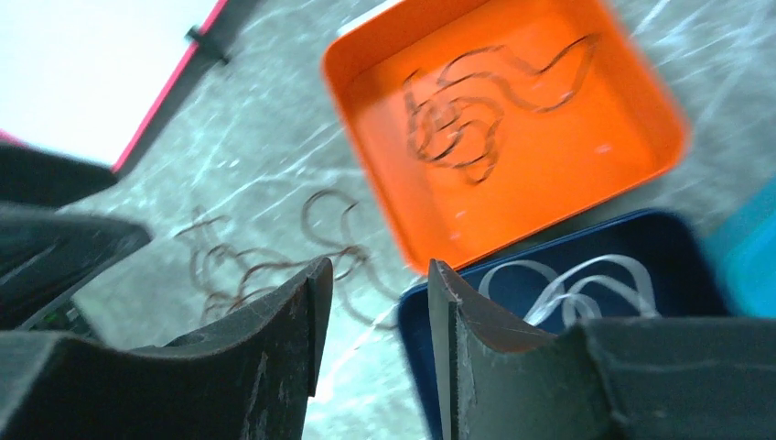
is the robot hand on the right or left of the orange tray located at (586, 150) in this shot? left
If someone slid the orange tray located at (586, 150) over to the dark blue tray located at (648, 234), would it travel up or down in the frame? down
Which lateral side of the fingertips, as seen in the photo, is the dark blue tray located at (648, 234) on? right
